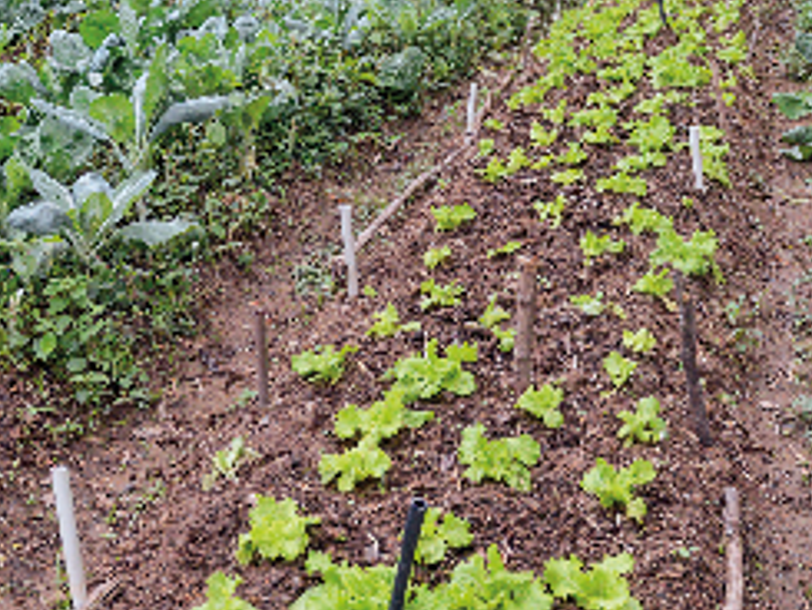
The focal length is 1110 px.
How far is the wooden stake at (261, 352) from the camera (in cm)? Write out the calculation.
Opposite edges: (259, 307), (264, 407)
Actual span ≈ 34.1 cm
Span in the image = sqrt((264 - 259)^2 + (407 - 307)^2) = 100 px
Distance = focal length * actual span / span in the image = 1110 * 34.1 / 100 = 378.5 cm
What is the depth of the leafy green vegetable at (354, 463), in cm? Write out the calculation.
Opposite edges: (320, 479), (389, 456)
Actual span ≈ 21.4 cm
Span in the image = sqrt((389 - 320)^2 + (479 - 456)^2) = 73 px
Distance = focal length * actual span / span in the image = 1110 * 21.4 / 73 = 325.4 cm
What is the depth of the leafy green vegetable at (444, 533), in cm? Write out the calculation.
Opposite edges: (419, 537), (473, 537)
Actual span ≈ 14.2 cm
Span in the image = 473 - 419 = 54 px
Distance = focal length * actual span / span in the image = 1110 * 14.2 / 54 = 291.9 cm
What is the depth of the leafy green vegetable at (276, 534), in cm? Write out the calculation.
Opposite edges: (237, 538), (309, 538)
Actual span ≈ 19.1 cm
Span in the image = 309 - 237 = 72 px
Distance = focal length * actual span / span in the image = 1110 * 19.1 / 72 = 294.5 cm
